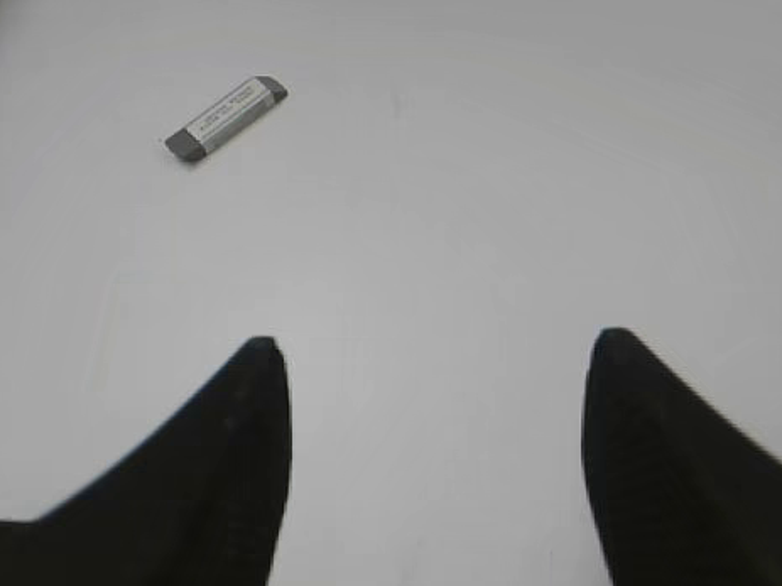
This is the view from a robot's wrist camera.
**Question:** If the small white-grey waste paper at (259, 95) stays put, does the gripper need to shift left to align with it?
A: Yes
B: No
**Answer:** A

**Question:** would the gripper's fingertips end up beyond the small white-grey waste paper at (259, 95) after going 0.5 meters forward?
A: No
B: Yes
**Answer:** B

